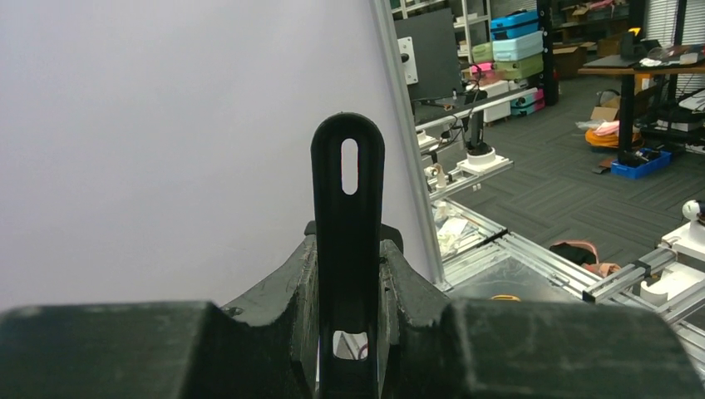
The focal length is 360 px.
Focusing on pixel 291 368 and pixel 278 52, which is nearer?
pixel 291 368

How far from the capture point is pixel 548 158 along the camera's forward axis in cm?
355.3

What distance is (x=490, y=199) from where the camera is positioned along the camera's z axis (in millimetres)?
3133

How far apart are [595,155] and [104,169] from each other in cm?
385.9

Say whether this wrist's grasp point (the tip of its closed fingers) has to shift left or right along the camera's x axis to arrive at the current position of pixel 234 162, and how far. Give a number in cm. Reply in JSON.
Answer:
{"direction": "left", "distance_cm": 23.3}

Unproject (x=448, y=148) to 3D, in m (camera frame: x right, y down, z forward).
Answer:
(0.279, -0.155, 1.041)

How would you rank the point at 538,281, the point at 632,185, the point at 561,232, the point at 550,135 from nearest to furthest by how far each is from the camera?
the point at 538,281 < the point at 561,232 < the point at 632,185 < the point at 550,135

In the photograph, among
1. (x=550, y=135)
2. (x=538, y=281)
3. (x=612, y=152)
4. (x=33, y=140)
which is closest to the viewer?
(x=33, y=140)

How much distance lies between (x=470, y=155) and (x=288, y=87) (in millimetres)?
1007

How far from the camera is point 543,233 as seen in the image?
2520 millimetres

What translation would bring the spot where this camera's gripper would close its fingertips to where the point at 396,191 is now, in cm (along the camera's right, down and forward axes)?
(10.7, -4.2, 70.7)

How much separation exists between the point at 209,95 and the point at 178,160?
0.14 meters

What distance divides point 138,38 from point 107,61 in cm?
6.3

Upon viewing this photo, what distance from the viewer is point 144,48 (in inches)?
23.91

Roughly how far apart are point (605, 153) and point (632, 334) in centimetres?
408.3

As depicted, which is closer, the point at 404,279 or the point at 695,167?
the point at 404,279

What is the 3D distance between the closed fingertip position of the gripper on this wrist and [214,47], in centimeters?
62.4

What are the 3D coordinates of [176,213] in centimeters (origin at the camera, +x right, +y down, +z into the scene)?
(-34.8, 2.2, 70.9)

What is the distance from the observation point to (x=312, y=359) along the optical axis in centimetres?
11.3

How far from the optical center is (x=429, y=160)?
103.4cm

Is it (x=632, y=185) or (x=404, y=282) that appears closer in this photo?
(x=404, y=282)

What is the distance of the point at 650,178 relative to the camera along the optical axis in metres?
2.78

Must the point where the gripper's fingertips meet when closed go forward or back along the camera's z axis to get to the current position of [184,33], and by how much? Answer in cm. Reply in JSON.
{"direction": "forward", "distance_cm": 47.0}

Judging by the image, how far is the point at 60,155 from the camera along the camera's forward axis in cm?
61.4

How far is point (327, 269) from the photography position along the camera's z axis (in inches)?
4.97

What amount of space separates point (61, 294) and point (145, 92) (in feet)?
1.38

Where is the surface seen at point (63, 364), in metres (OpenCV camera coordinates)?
(-0.026, 0.014, 0.032)
